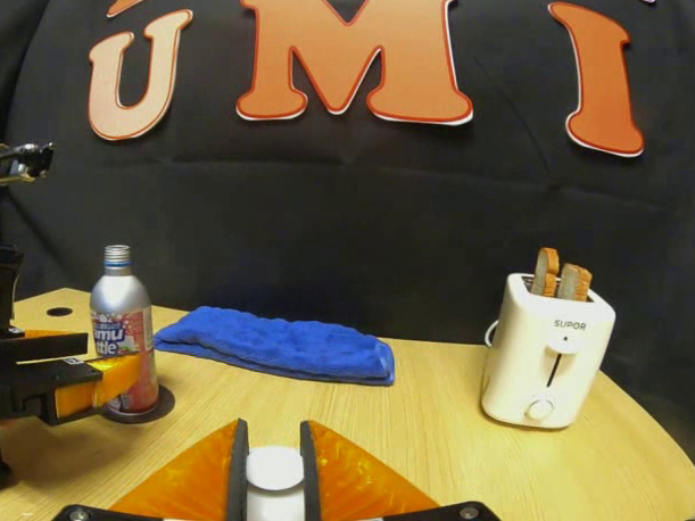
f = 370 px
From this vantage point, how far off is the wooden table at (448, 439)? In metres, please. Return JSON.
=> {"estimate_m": 0.338}
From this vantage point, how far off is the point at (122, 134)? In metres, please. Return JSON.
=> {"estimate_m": 0.588}
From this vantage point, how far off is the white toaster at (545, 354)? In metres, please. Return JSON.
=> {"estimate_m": 0.322}
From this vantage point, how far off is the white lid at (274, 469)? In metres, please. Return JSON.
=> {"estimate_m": 0.106}
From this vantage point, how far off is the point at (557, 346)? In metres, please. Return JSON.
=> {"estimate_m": 0.311}
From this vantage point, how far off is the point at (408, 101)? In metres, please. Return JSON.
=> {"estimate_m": 0.482}
